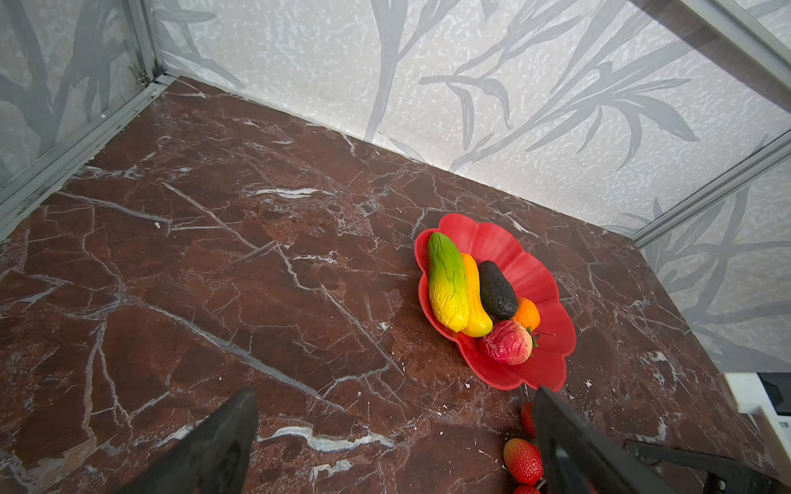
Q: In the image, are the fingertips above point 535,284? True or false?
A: False.
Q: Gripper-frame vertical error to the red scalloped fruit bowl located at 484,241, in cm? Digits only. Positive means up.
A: -11.5
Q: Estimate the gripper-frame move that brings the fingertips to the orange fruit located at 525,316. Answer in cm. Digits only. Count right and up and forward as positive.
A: [18.6, -16.6, 23.9]
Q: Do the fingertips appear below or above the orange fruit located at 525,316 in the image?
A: Below.
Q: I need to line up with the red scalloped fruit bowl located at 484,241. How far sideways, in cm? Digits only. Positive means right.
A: 15.7
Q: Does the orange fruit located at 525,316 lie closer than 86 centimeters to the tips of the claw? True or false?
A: True.
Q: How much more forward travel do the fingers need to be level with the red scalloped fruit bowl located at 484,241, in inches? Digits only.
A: 14.1
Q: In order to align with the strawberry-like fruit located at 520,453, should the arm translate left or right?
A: right
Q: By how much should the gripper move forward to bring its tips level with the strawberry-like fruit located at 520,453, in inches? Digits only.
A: 4.2
